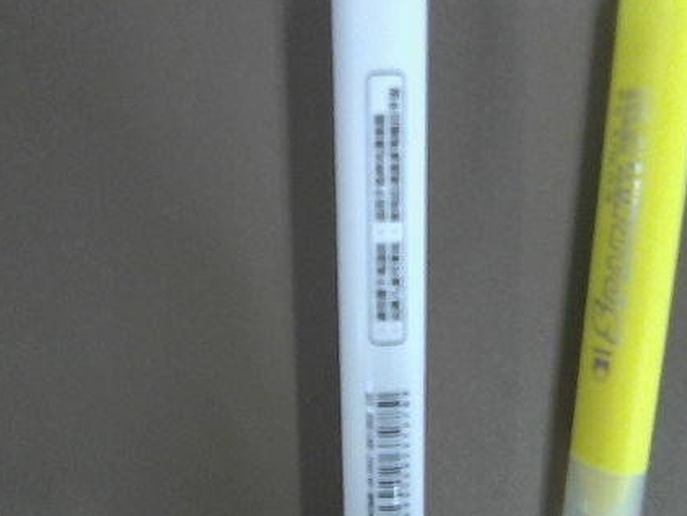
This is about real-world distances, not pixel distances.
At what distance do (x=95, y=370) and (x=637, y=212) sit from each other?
0.108 m

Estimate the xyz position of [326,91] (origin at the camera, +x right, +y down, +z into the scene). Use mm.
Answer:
(-3, -31, 144)

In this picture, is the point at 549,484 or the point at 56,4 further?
the point at 549,484

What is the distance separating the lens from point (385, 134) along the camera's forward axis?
0.116m

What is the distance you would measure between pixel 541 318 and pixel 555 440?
27 millimetres

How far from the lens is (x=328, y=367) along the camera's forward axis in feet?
0.502

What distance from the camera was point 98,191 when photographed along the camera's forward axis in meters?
0.142

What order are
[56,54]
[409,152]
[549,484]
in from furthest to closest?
[549,484] → [56,54] → [409,152]

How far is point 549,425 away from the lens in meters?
0.159

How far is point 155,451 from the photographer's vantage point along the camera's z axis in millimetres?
152

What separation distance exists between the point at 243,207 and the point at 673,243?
0.081 m

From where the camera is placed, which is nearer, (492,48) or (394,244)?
(394,244)

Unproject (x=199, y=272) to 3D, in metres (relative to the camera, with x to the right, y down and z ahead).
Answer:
(-0.028, 0.003, 0.147)

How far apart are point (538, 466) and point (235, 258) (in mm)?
78

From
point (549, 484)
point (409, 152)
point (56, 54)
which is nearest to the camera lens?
point (409, 152)

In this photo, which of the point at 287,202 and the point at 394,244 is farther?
the point at 287,202

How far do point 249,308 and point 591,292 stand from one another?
0.067m

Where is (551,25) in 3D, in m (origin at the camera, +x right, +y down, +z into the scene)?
(0.039, -0.044, 0.144)

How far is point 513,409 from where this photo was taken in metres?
0.158

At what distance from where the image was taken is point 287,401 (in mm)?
153

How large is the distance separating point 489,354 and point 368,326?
4.3 centimetres

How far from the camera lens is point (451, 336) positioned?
15.4 cm

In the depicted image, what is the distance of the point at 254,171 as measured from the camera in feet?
0.473
